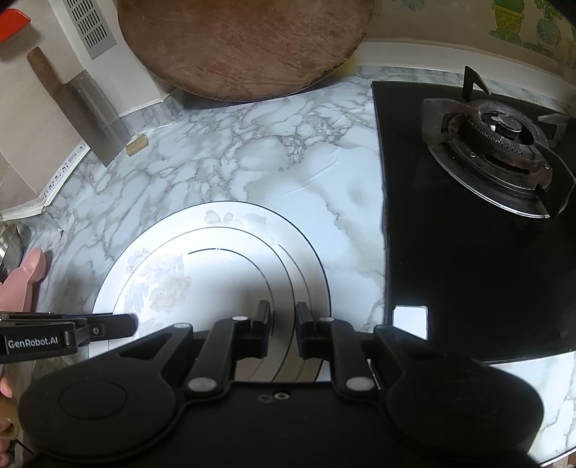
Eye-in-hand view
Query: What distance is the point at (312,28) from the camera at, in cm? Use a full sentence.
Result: The camera sees the point at (312,28) at a depth of 27.7 cm.
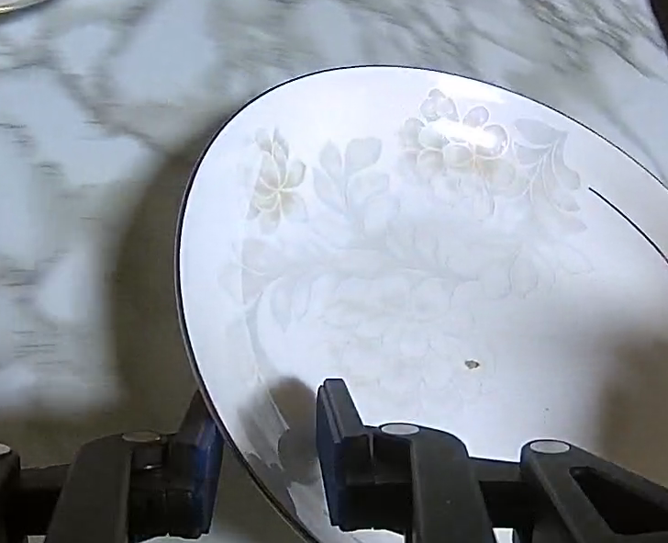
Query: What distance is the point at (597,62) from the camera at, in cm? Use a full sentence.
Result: The camera sees the point at (597,62) at a depth of 35.6 cm.
